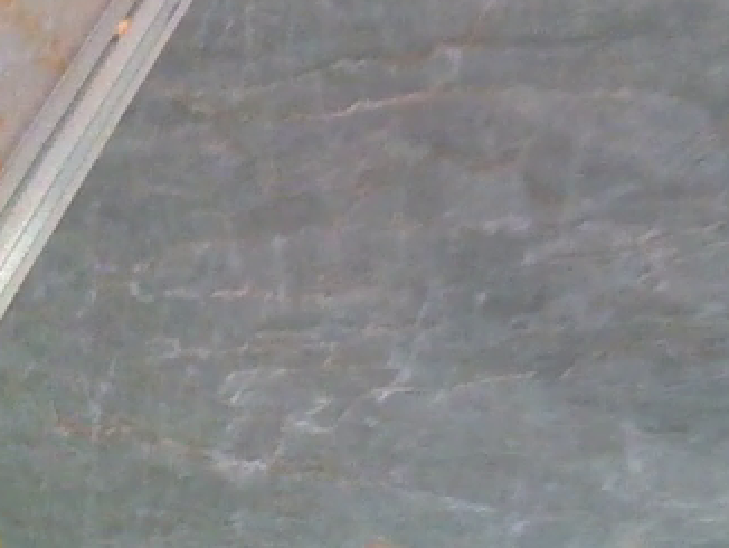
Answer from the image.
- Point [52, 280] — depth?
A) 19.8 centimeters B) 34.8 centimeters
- B
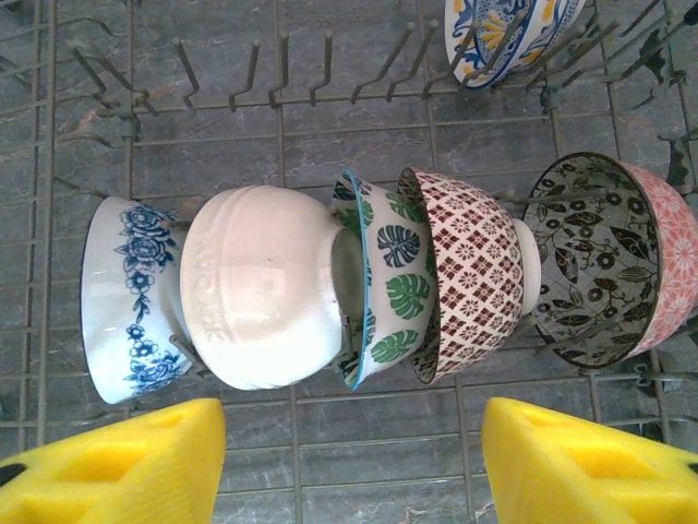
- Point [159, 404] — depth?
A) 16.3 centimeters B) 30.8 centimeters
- B
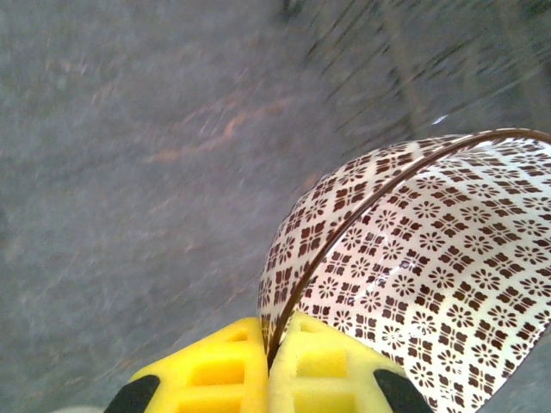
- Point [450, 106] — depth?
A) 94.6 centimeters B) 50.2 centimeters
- B
